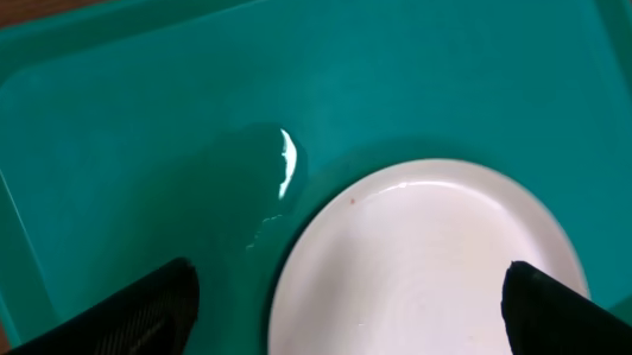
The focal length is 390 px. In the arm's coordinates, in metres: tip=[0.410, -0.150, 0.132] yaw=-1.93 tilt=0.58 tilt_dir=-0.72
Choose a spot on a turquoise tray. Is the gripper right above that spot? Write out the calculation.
Turquoise tray: pixel (187, 107)
Spot straight below the gripper: (296, 218)
Error right in the picture ≈ -0.063 m
Error up in the picture ≈ 0.063 m
Picture right, in the arm's axes = (cos(yaw), sin(yaw)) = (cos(-1.93), sin(-1.93)) = (-0.352, -0.936)
Picture up, in the arm's axes = (-sin(yaw), cos(yaw)) = (0.936, -0.352)
Move = error right × picture right + error up × picture up = -0.063 × (-0.352, -0.936) + 0.063 × (0.936, -0.352) = (0.081, 0.037) m
Goal = tip + move = (0.410, -0.150) + (0.081, 0.037) = (0.491, -0.113) m
Length of the move = √(0.081² + 0.037²) = 0.089 m
Lined up (within 0.02 m)? 0.089 ≥ 0.02, so no
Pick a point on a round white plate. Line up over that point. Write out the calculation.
Round white plate: pixel (405, 252)
Spot straight below the gripper: (296, 218)
Error right in the picture ≈ 0.067 m
Error up in the picture ≈ -0.021 m
Picture right, in the arm's axes = (cos(yaw), sin(yaw)) = (cos(-1.93), sin(-1.93)) = (-0.352, -0.936)
Picture up, in the arm's axes = (-sin(yaw), cos(yaw)) = (0.936, -0.352)
Move = error right × picture right + error up × picture up = 0.067 × (-0.352, -0.936) + (-0.021) × (0.936, -0.352) = (-0.043, -0.055) m
Goal = tip + move = (0.410, -0.150) + (-0.043, -0.055) = (0.367, -0.205) m
Length of the move = √((-0.043)² + (-0.055)²) = 0.070 m
Lined up to begin with (within 0.02 m)? 0.070 ≥ 0.02, so no
